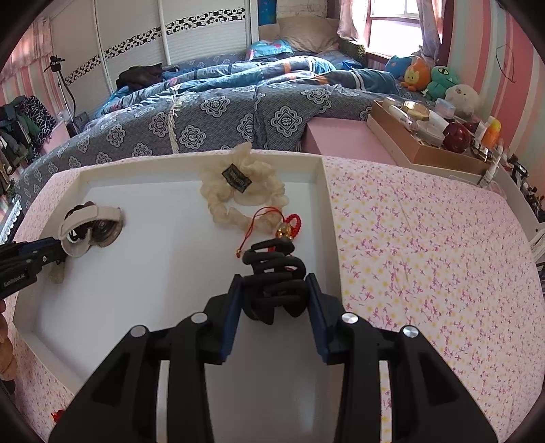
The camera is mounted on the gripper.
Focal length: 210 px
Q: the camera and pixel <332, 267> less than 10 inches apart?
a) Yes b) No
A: a) Yes
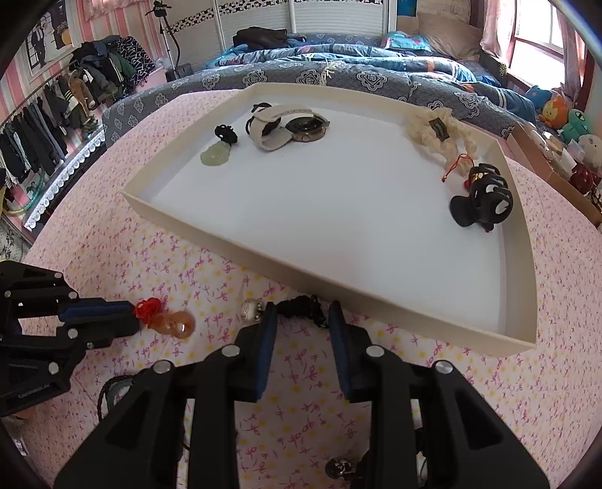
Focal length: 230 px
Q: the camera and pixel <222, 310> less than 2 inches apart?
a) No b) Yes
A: a) No
